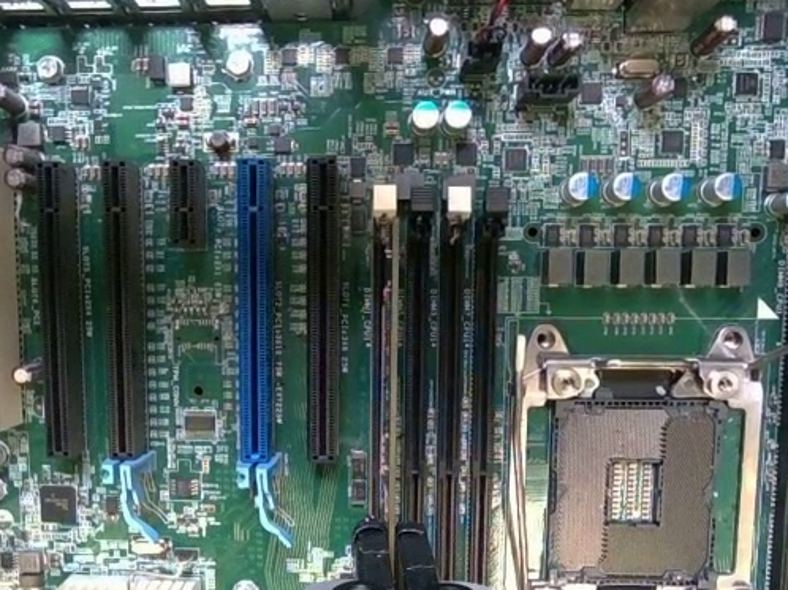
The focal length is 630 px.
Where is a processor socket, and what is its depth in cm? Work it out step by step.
Pixel: (636, 486)
Endpoints: (506, 465), (758, 477)
Size in pixels = sqrt((758 - 506)**2 + (477 - 465)**2) = 252 px
Real size ~ 7.7 cm
Depth = focal length * real size / size in pixels = 630 * 7.7 / 252 = 19.2 cm
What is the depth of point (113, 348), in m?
0.192
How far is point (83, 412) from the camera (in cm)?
19.6
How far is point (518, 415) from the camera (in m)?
0.188
